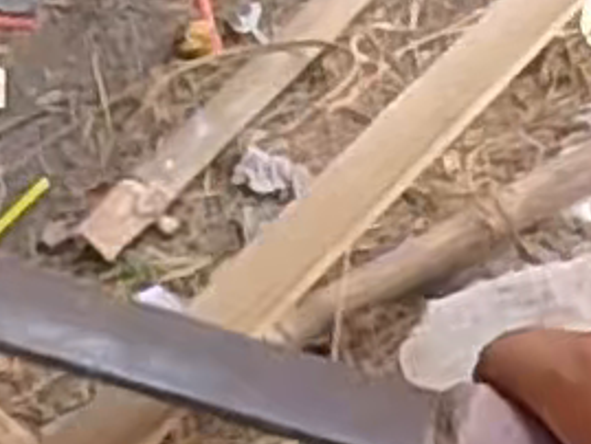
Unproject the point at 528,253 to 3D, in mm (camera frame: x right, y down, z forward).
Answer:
(142, 20, 885)

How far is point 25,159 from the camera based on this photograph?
3.258 ft

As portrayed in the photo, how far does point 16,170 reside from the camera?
3.246 ft

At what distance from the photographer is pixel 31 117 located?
3.309 ft

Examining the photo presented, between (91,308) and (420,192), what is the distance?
1.816 ft

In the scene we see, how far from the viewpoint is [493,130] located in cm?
96.1

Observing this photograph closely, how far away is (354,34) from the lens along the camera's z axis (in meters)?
1.000

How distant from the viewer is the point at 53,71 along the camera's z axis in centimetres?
102.8

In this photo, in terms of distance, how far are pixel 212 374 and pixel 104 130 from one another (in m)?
0.625

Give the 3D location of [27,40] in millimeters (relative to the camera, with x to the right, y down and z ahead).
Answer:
(-191, -130, 1052)

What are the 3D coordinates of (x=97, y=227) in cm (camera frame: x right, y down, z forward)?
(-12.5, 0.3, 94.0)

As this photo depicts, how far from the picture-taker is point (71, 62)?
3.384 feet

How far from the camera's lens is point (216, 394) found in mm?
378

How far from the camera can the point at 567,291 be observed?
2.538 ft
